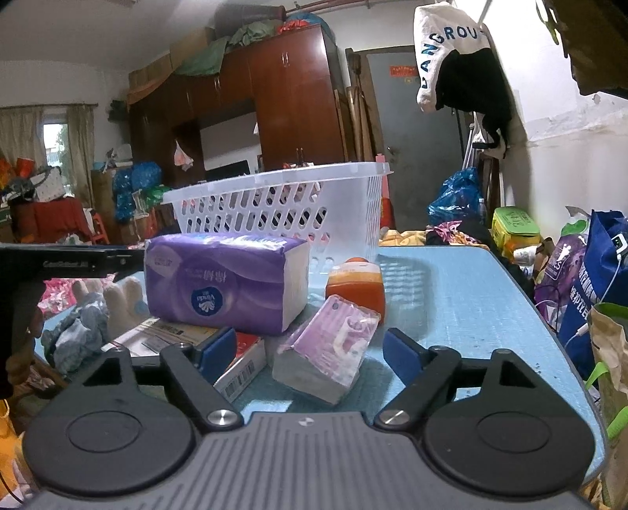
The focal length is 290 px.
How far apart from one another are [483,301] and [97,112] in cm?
450.3

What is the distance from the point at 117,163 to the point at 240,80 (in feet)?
6.095

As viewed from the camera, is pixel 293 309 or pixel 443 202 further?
pixel 443 202

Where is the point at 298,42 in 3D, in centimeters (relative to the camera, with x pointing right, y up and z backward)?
(-11.4, 199.5, -212.8)

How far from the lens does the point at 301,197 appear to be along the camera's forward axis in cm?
27.7

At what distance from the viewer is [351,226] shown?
0.282 meters

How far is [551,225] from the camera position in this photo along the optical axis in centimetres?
80.1

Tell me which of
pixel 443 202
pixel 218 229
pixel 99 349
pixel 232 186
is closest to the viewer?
pixel 99 349

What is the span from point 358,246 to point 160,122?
11.508ft

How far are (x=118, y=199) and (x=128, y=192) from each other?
159mm

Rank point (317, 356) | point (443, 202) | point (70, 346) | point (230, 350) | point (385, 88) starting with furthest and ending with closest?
point (385, 88)
point (443, 202)
point (70, 346)
point (317, 356)
point (230, 350)

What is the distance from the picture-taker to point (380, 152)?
259.7 centimetres

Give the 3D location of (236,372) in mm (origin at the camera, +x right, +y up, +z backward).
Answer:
(-45, -67, -162)

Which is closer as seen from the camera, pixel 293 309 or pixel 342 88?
pixel 293 309

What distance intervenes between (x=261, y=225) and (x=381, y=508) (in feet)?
0.957

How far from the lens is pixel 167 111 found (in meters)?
2.751

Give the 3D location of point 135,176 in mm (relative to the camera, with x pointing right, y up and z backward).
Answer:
(-1969, 949, -2758)

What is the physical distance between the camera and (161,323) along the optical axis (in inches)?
8.54

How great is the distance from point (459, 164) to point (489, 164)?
44.82 inches

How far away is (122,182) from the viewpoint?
279.1 cm

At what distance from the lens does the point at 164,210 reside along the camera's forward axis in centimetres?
292.2

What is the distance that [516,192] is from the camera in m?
1.126

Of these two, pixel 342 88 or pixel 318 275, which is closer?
pixel 318 275
